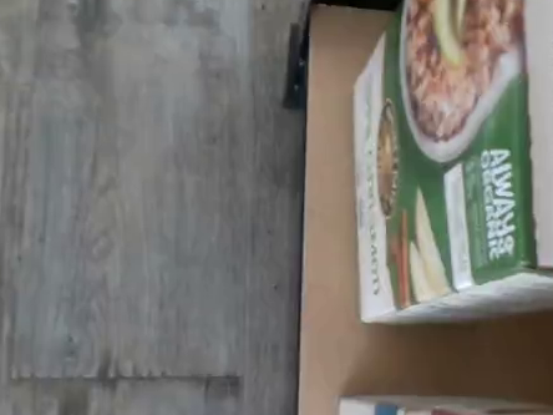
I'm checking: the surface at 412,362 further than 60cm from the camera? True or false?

false

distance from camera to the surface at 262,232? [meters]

0.469m

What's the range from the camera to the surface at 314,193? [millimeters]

394mm

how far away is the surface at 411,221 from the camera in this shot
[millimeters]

273mm

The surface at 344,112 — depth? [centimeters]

40.3cm

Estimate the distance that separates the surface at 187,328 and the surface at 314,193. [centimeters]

12.3cm

